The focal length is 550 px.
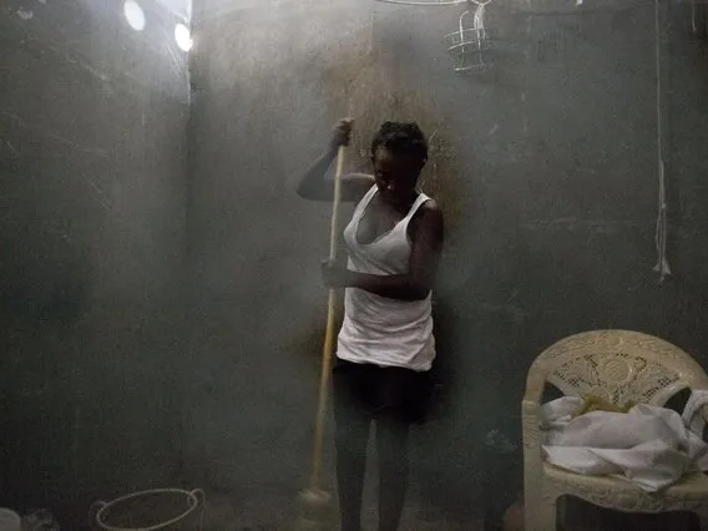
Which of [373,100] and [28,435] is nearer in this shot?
[28,435]

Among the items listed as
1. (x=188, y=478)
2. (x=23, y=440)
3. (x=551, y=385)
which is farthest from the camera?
(x=188, y=478)

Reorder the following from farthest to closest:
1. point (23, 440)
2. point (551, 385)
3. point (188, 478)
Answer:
point (188, 478)
point (551, 385)
point (23, 440)

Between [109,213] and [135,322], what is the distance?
549 millimetres

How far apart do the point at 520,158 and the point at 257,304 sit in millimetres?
1547

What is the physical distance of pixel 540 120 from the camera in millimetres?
2574

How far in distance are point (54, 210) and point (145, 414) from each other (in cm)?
114

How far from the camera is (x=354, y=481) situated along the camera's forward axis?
2.19 meters

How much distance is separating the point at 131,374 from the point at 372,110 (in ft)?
5.78

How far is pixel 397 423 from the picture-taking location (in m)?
2.09

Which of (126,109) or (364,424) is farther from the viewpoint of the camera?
(126,109)

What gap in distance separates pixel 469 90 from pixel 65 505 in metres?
2.55

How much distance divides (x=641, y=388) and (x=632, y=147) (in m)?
1.06

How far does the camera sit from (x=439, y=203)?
2.69 m

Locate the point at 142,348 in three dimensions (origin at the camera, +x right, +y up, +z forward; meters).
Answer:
(-1.05, -0.41, 2.79)

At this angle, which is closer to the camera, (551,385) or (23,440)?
(23,440)

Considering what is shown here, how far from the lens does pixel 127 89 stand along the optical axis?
8.69 ft

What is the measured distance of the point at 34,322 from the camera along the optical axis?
2.15 meters

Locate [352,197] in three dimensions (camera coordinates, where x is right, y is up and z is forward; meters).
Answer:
(-0.01, 0.30, 2.44)

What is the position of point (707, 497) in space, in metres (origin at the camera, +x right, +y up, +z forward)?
(1.19, -0.78, 1.83)

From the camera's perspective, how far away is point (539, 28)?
2.57 metres

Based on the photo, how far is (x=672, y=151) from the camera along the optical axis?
2405 millimetres

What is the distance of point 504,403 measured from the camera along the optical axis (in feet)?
8.63
